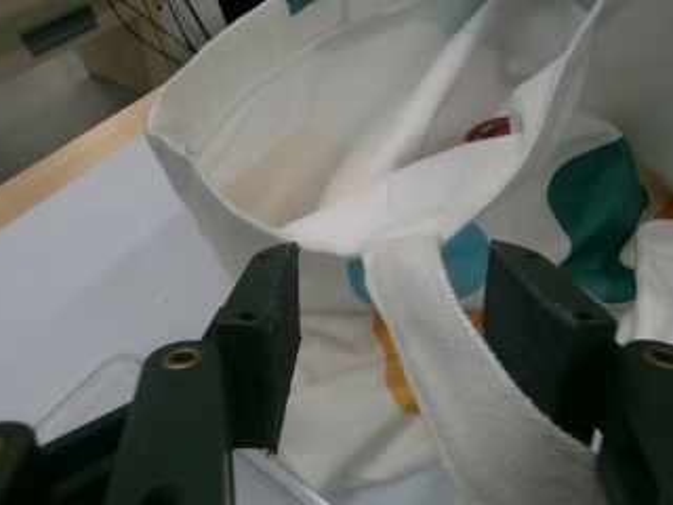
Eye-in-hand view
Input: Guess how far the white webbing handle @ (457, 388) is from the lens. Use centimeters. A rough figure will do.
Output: 8 centimeters
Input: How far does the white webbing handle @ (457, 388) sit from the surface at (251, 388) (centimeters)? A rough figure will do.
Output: 4 centimeters
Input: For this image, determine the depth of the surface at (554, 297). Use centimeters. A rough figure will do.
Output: 8 centimeters
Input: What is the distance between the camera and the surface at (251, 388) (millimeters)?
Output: 77 millimeters
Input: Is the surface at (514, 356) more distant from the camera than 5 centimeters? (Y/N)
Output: Y
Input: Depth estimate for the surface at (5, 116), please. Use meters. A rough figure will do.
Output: 1.72 meters
